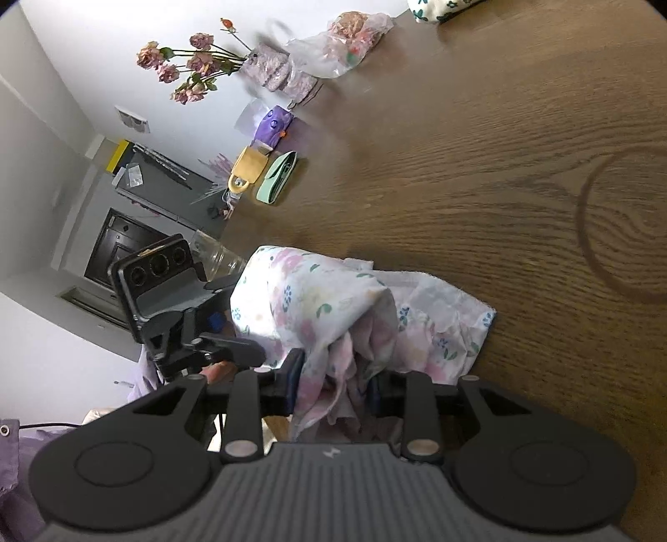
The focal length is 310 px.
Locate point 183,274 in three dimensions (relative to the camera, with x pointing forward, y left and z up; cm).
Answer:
(28.5, 15.1, 1.2)

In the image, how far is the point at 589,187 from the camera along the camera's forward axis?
108 mm

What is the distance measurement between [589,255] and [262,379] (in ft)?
0.46

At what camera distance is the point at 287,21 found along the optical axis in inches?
25.62

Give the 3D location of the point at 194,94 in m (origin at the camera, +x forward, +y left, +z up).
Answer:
(0.825, 0.473, 0.645)

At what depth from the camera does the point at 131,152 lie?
2613 millimetres

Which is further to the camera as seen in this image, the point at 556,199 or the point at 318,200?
the point at 318,200

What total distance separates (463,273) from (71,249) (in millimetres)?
4923

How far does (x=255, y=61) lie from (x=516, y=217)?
0.97 metres

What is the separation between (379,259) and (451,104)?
15.3 cm

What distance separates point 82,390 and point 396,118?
3.19 m

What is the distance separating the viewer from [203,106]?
1411 mm

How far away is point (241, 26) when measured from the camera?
70.5cm

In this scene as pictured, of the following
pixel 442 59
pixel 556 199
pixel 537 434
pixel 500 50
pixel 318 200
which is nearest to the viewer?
pixel 537 434

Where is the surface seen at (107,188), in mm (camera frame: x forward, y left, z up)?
(3277, 3097, 1340)

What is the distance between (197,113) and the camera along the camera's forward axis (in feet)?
4.99

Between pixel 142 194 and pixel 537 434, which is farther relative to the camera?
pixel 142 194

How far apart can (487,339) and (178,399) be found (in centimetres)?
12.9

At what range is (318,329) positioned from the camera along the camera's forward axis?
0.13m

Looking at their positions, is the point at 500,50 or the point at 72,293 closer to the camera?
the point at 500,50

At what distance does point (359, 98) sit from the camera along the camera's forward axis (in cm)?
42.3

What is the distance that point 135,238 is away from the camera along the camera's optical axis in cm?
369.9

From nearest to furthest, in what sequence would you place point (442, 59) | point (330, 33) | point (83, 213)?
point (442, 59) < point (330, 33) < point (83, 213)
